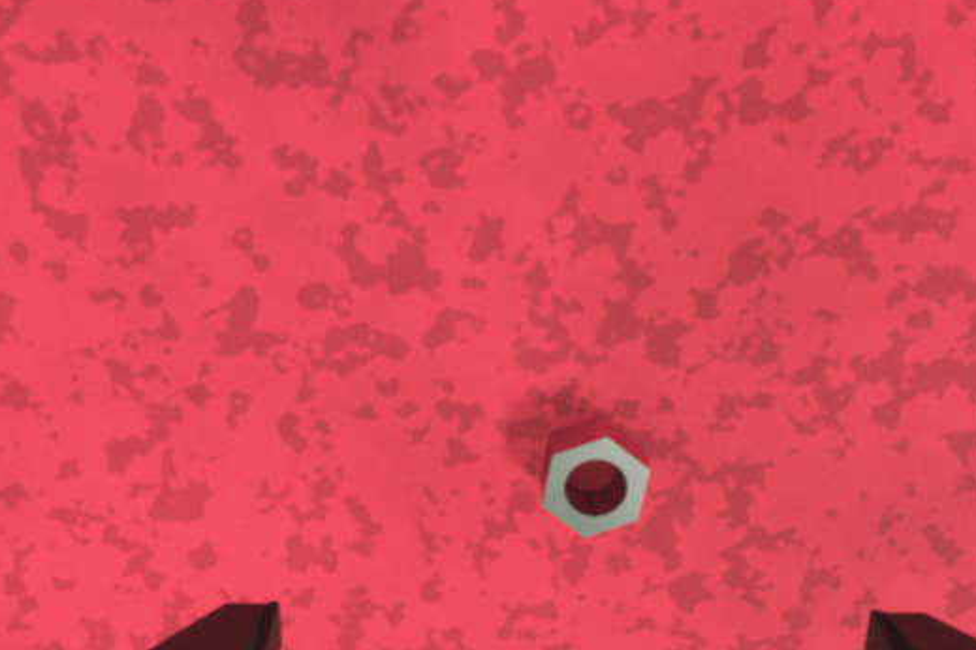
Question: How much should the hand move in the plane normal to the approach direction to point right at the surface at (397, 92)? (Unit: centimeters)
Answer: About 2.3 cm to the left and 4.5 cm up.

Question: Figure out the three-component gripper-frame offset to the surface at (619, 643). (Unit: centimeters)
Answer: You'd move 1.5 cm to the right, 5.4 cm down and 6.4 cm forward.

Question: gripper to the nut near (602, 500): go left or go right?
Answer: Right for the nut near (602, 500).

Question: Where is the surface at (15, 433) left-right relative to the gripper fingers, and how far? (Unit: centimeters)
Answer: For the surface at (15, 433): 8.8 cm to the left.

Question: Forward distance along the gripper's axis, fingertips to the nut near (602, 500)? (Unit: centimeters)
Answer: 6.1 cm in the pointing direction.

